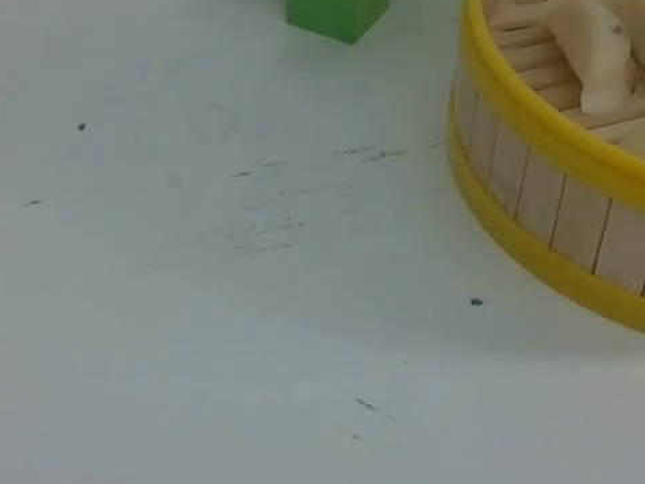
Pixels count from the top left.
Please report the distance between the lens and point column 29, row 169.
Point column 29, row 169 sits about 18.6 inches away.

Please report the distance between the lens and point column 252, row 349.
Point column 252, row 349 sits about 16.1 inches away.

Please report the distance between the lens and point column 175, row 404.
Point column 175, row 404 sits about 15.4 inches away.

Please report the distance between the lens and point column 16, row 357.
Point column 16, row 357 sits about 15.9 inches away.

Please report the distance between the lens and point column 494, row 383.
Point column 494, row 383 sits about 15.8 inches away.

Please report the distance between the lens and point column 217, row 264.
Point column 217, row 264 sits about 17.2 inches away.

